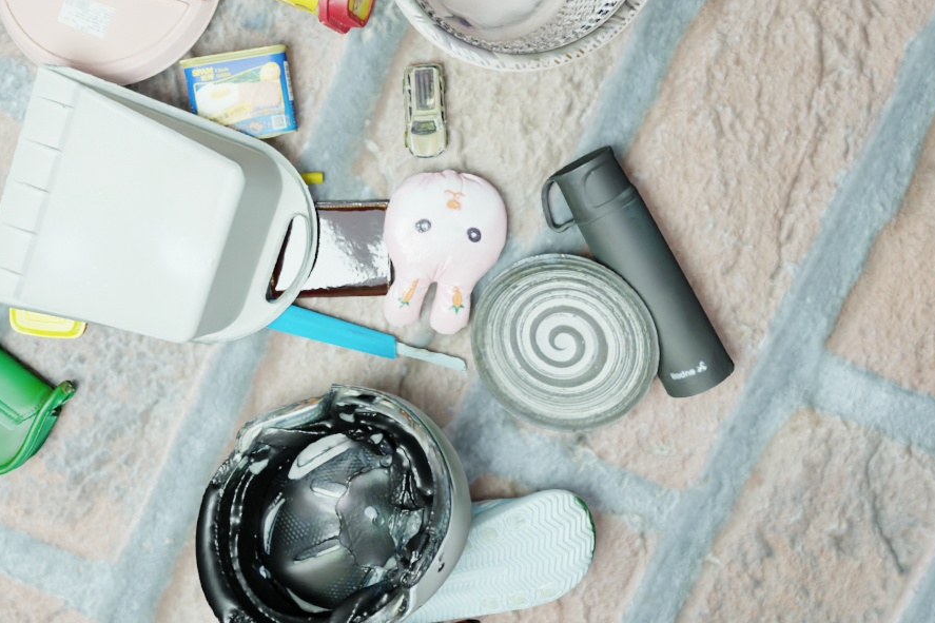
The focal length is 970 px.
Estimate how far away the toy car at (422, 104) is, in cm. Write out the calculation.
Edge pixels: (423, 63), (427, 158)
Real span: about 9.1 cm
Span in the image = sqrt((427 - 423)^2 + (158 - 63)^2) = 95 px
Depth = focal length * real span / span in the image = 970 * 9.1 / 95 = 92.9 cm
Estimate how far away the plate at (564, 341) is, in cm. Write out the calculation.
Edge pixels: (471, 341), (658, 341)
Real span: about 18.1 cm
Span in the image = 658 - 471 = 187 px
Depth = focal length * real span / span in the image = 970 * 18.1 / 187 = 93.9 cm
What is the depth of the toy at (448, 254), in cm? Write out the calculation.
Edge pixels: (445, 169), (445, 335)
Real span: about 15.9 cm
Span in the image = 335 - 169 = 166 px
Depth = focal length * real span / span in the image = 970 * 15.9 / 166 = 92.9 cm
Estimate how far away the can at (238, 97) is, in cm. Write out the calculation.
Edge pixels: (189, 103), (291, 88)
Real span: about 9.8 cm
Span in the image = sqrt((291 - 189)^2 + (103 - 88)^2) = 103 px
Depth = focal length * real span / span in the image = 970 * 9.8 / 103 = 92.3 cm
